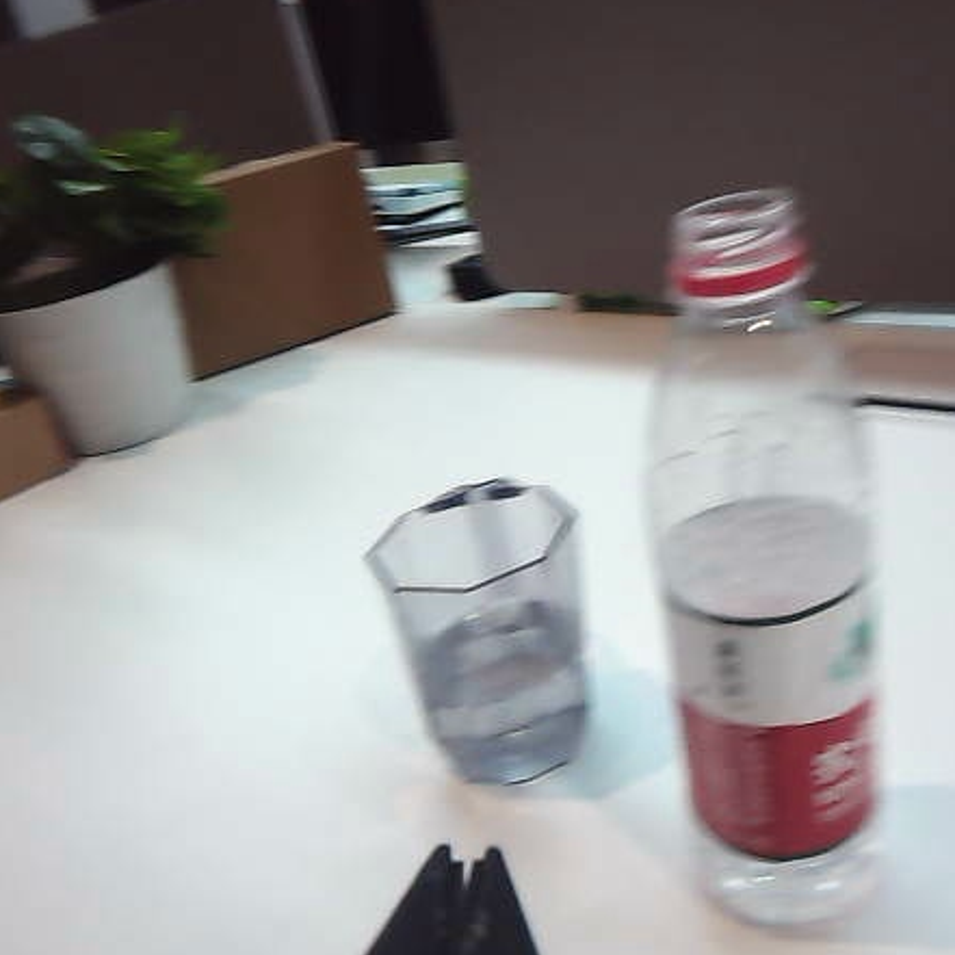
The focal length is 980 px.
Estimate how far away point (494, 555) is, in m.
0.407
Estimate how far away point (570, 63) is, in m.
0.808
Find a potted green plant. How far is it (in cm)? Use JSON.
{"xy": [92, 273], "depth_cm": 84.9}
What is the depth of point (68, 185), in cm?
78.6
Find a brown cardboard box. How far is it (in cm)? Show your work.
Position in the image: (293, 247)
Endpoints: (246, 163), (300, 346)
Size in the image = √((300 − 246)² + (346 − 163)²) = 191 px
Real size ≈ 18.5 cm
Depth = focal length × real size / size in the image = 980 × 18.5 / 191 = 94.9 cm
